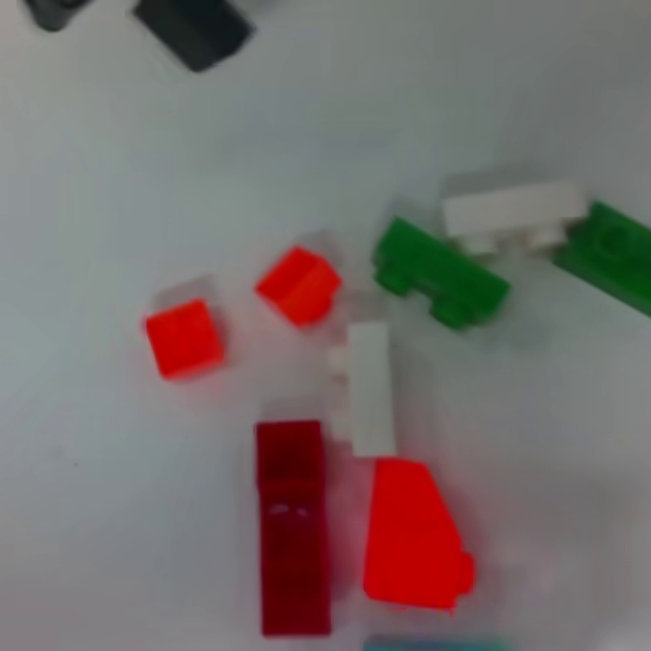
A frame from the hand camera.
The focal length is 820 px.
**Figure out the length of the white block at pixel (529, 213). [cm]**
about 3.2 centimetres

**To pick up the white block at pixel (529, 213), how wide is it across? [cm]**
about 1.2 centimetres

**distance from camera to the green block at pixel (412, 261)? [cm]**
about 19.2 centimetres

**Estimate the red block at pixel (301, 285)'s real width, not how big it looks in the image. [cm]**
about 1.7 centimetres

